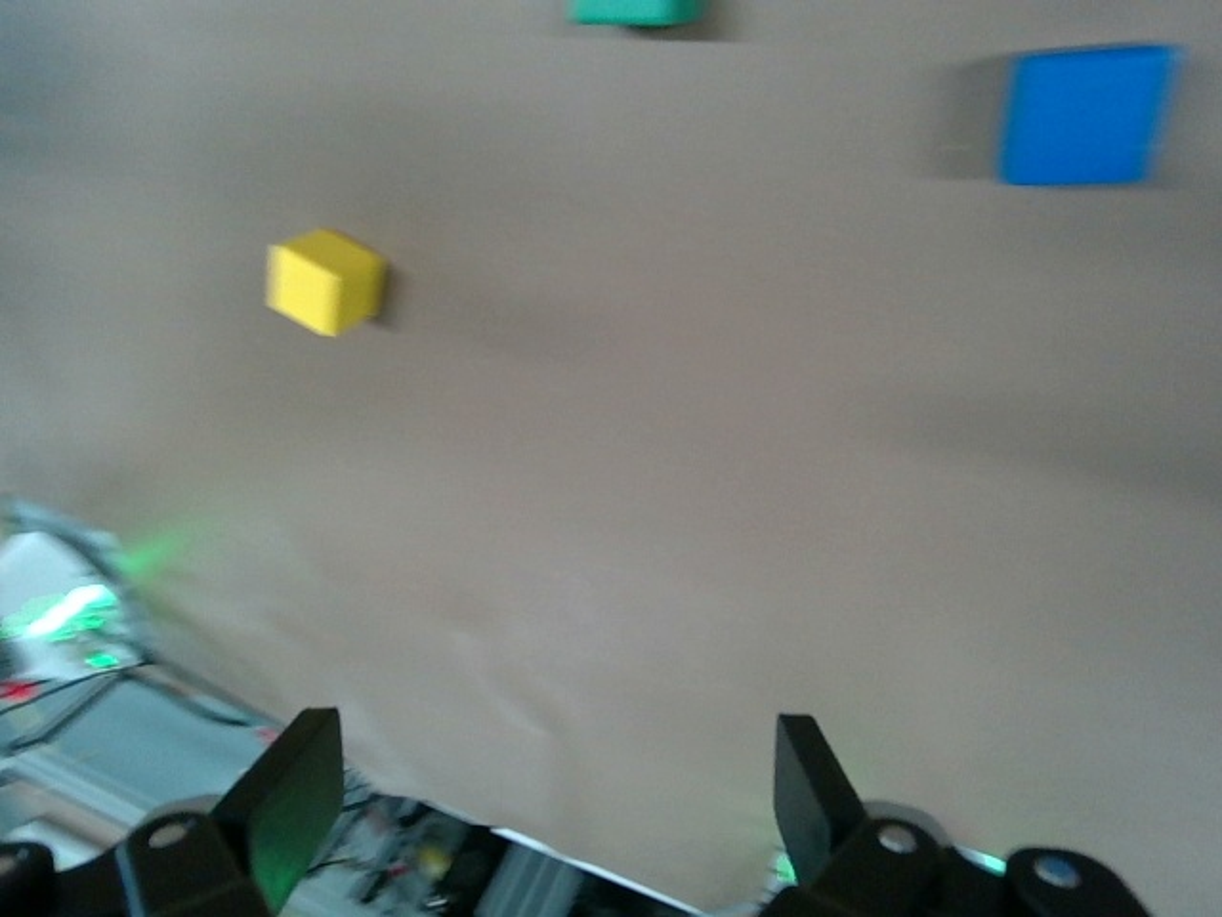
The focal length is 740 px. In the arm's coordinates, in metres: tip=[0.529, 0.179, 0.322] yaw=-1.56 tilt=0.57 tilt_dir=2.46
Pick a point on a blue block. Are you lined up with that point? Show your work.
Blue block: pixel (1089, 106)
Going straight down, the gripper lands at: (804, 291)
Gap right in the image: about 0.109 m
Gap up in the image: about 0.105 m
Image right, in the arm's axes = (cos(yaw), sin(yaw)) = (cos(-1.56), sin(-1.56)) = (0.011, -1.000)
Image up, in the arm's axes = (-sin(yaw), cos(yaw)) = (1.000, 0.011)
Move = gap right * image right + gap up * image up = 0.109 * (0.011, -1.000) + 0.105 * (1.000, 0.011) = (0.106, -0.108) m
Goal = tip + move = (0.529, 0.179) + (0.106, -0.108) = (0.635, 0.071) m
Length of the move = sqrt(0.106^2 + (-0.108)^2) = 0.151 m
Lined up (within 0.02 m)? 0.151 >= 0.02, so no
